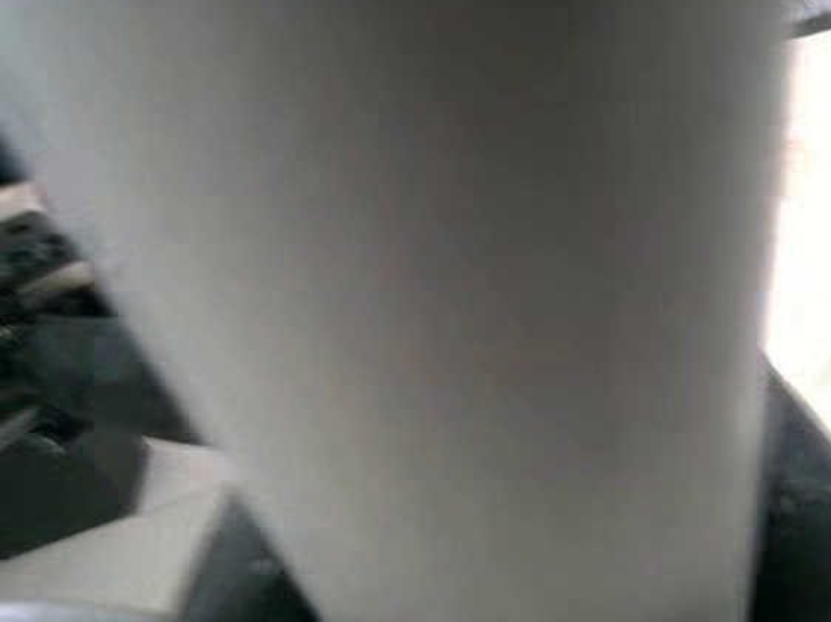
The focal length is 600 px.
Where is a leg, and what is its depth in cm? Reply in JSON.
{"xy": [445, 253], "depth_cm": 4.0}
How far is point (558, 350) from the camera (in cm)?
4.4
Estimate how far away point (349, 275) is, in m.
0.041
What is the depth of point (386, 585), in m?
0.061
